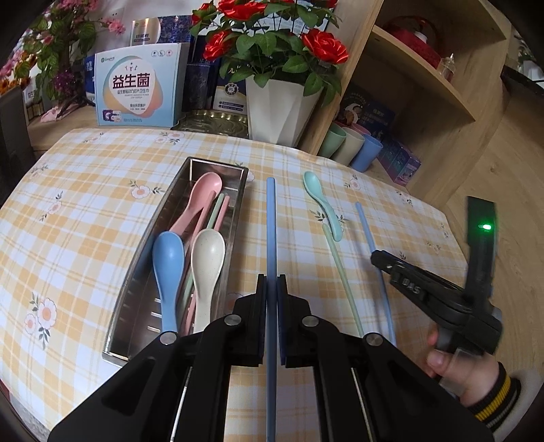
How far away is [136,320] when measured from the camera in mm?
162

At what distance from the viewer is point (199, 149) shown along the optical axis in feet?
1.247

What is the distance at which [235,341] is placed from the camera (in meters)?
0.072

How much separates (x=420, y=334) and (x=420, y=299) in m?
0.205

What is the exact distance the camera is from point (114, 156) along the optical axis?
0.304m

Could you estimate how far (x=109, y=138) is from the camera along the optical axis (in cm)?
34.0

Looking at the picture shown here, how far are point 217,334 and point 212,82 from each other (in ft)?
2.239

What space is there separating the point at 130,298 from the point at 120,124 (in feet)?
1.793

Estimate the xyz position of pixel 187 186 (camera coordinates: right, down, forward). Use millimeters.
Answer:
(-124, -60, 294)

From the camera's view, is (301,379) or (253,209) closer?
(301,379)

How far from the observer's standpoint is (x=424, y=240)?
1.327ft

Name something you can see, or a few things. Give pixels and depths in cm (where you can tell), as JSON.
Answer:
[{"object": "printed box", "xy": [136, 88], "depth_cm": 36.5}, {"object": "pink spoon", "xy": [204, 197], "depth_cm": 28.2}, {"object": "cream spoon", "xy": [207, 258], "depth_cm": 21.3}, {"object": "blue spoon", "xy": [168, 261], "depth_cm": 19.9}, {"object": "blue chopstick", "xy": [270, 221]}, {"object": "steel tray", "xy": [146, 272], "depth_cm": 18.9}]

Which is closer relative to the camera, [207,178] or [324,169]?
[207,178]

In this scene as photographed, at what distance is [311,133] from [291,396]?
19.02 inches

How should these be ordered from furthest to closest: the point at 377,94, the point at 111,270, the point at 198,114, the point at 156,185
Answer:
the point at 377,94 → the point at 198,114 → the point at 156,185 → the point at 111,270

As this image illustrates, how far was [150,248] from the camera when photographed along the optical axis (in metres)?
0.194

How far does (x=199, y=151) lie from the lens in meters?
0.377

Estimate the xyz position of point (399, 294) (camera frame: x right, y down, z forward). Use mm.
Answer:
(206, 109, 277)
